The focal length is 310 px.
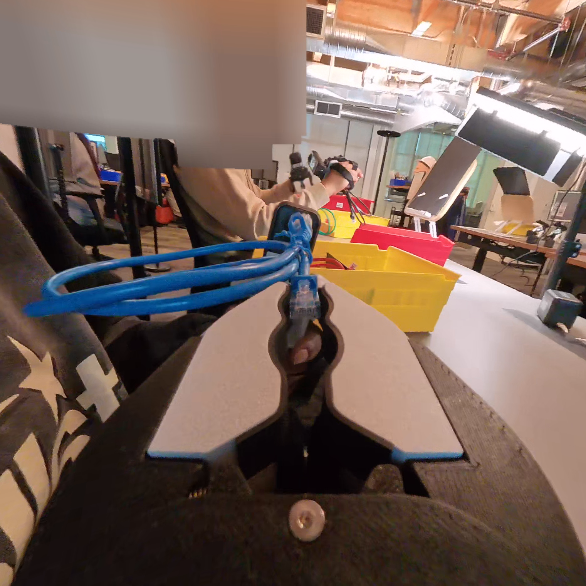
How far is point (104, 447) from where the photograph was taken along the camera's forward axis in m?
0.065

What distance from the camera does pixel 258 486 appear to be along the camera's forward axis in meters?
0.219

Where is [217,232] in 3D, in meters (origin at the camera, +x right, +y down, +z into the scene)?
(-0.240, -0.190, 1.025)

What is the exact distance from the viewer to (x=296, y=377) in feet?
0.928

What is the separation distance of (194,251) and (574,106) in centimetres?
634.8

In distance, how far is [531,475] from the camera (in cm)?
5.7

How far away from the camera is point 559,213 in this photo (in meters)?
3.321

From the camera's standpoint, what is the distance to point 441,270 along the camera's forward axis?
49.5 cm

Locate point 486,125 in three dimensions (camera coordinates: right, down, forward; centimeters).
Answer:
(47.2, -40.4, 75.5)

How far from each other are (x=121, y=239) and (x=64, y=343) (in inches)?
101.90

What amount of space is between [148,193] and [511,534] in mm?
750

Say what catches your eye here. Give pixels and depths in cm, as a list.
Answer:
- worktop (536, 397): 35.9 cm

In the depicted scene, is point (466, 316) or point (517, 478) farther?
point (466, 316)

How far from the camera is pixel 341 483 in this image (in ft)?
0.740

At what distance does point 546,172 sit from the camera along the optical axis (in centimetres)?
68.4

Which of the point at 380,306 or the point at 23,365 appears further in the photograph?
the point at 380,306

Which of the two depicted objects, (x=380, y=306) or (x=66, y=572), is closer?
(x=66, y=572)

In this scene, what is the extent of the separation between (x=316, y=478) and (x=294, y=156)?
93.2 centimetres
